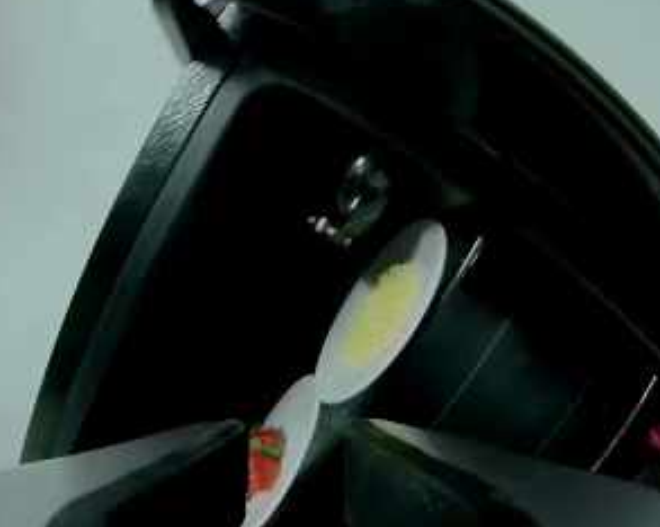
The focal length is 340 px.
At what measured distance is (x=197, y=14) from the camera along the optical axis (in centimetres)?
11.7

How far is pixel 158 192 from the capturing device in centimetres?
14.3

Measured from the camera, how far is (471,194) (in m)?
0.152

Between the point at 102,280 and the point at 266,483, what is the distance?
188mm

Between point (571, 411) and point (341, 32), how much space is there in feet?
2.107

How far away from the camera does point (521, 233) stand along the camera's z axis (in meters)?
0.157

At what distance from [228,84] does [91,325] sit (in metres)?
0.138

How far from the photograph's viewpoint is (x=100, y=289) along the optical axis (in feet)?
0.482

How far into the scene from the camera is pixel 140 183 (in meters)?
0.141

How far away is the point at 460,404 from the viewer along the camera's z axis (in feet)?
1.556

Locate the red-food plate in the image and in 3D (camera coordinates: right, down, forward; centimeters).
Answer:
(262, 478), at (-4.8, 16.2, 22.7)

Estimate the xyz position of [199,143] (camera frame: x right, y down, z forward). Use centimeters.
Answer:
(-5.8, -5.5, 14.1)

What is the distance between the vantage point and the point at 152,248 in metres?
0.146

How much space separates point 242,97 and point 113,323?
0.127 meters

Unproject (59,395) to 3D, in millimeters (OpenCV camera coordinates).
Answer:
(-153, 77, 153)
